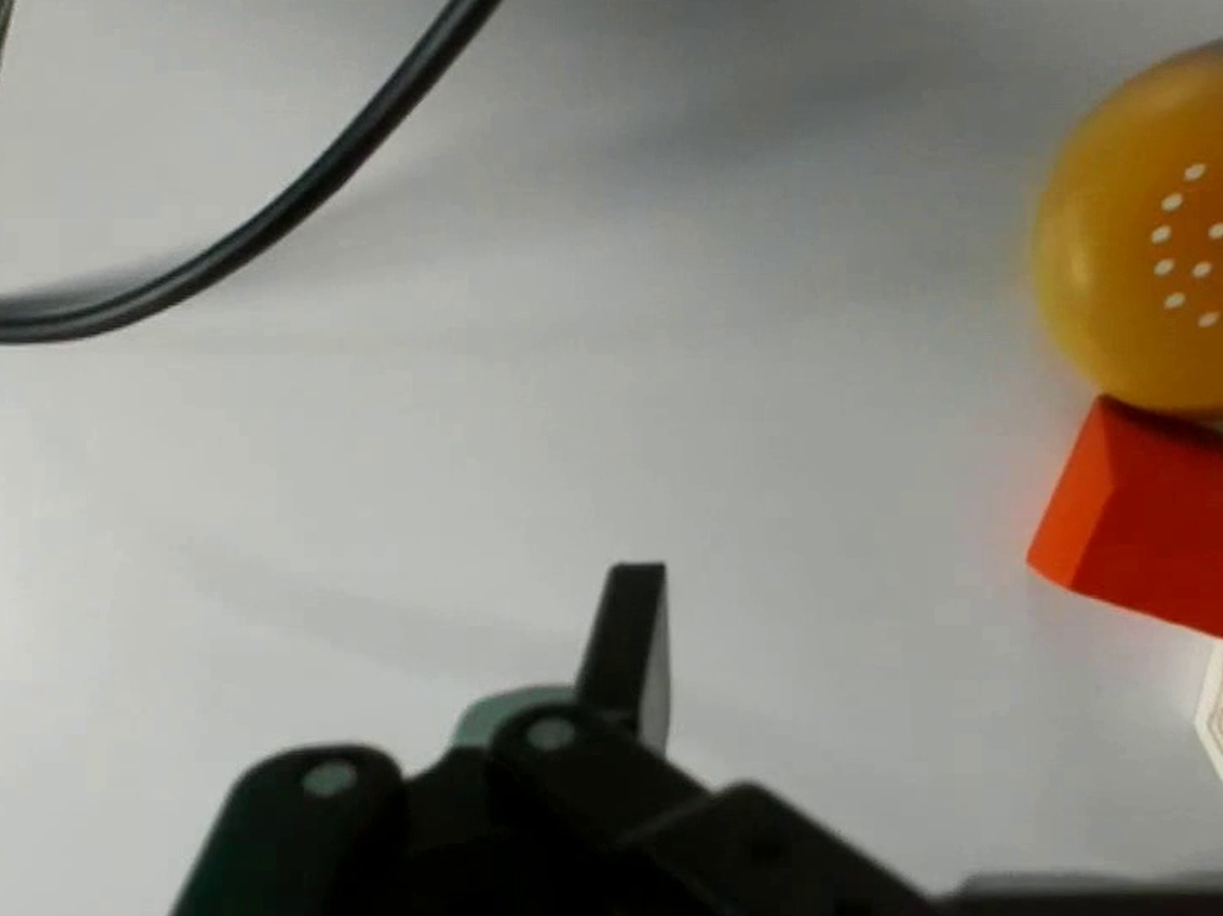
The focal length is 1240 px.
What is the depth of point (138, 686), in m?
0.302
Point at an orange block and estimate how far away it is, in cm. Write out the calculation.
Location: (1167, 536)
Opposite edges: (1143, 612), (1204, 428)
Apparent span = sqrt((1204 - 1143)**2 + (612 - 428)**2) = 194 px
True span ~ 4.2 cm
Depth = focal length * true span / apparent span = 1240 * 4.2 / 194 = 26.8 cm
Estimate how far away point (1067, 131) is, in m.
0.245
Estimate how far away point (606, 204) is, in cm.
25.4
